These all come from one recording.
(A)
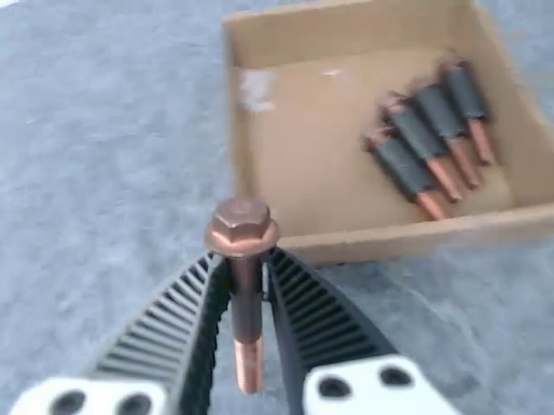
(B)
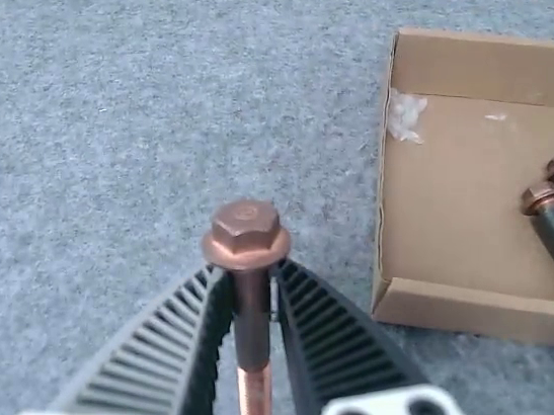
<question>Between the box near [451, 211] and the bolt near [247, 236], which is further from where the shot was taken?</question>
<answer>The box, I'd say.</answer>
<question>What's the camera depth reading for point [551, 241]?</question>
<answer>Depth: 9.4 in.</answer>
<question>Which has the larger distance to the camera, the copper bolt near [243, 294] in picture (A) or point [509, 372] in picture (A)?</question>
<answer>I think point [509, 372] in picture (A).</answer>
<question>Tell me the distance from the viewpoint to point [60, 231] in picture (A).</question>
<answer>Roughly 9.6 in.</answer>
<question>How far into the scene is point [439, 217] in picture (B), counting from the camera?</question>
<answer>Roughly 10.2 in from the viewpoint.</answer>
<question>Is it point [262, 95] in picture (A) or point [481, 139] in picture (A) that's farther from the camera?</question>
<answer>Point [262, 95] in picture (A).</answer>
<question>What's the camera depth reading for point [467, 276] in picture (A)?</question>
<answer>It's roughly 8.5 in from the lens.</answer>
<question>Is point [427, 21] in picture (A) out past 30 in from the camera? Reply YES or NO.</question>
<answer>NO</answer>
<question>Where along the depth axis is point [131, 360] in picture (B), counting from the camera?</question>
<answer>Depth: 3.5 in.</answer>
